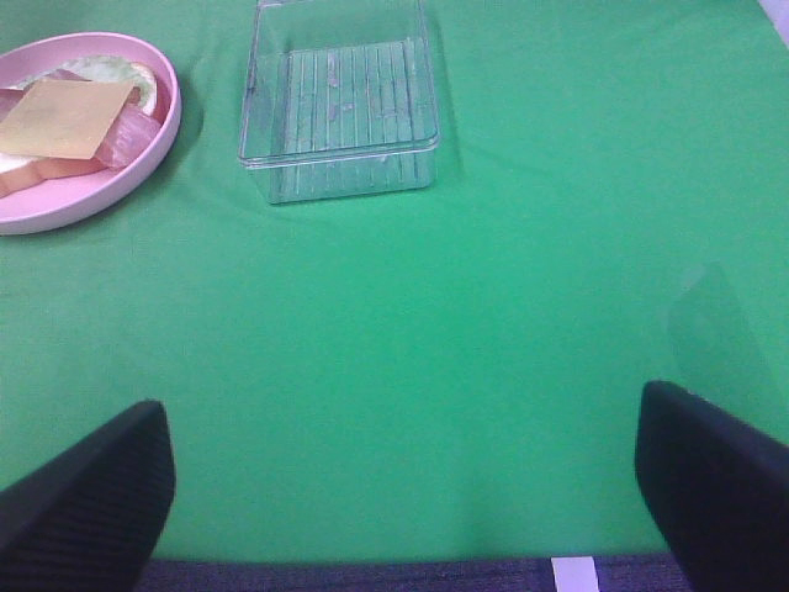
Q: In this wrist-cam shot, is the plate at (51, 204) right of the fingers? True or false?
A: false
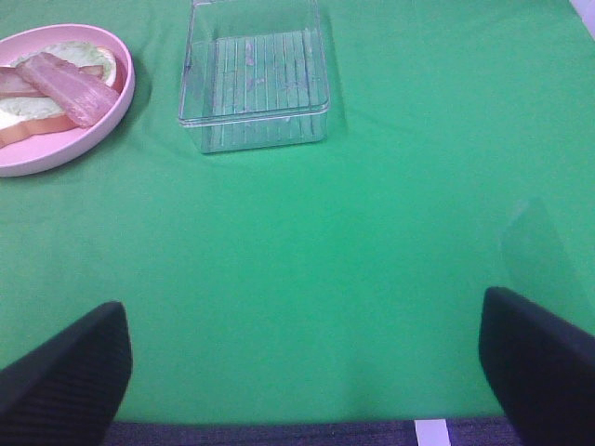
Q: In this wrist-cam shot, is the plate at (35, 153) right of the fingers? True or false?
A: false
